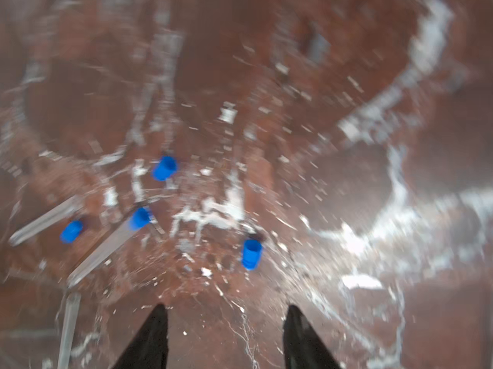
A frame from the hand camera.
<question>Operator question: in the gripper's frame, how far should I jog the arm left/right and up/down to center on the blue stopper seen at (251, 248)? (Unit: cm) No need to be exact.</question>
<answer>Go 2 centimeters to the right and 7 centimeters down.</answer>
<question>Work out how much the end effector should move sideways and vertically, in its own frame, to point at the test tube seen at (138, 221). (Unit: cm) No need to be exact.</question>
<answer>The in-plane displacement from the gripper axis to the test tube seen at (138, 221) amounts to 8 centimeters to the left and 7 centimeters down.</answer>
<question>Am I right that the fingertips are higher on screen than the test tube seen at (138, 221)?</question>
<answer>No.</answer>
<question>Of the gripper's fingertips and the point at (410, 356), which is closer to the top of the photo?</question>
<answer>The gripper's fingertips are closer to the top edge than the point at (410, 356).</answer>
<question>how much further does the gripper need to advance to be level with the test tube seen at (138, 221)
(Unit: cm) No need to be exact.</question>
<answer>Around 14 centimeters to go.</answer>
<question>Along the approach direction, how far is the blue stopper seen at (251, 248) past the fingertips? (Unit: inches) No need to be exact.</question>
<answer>About 4 inches along the axis.</answer>
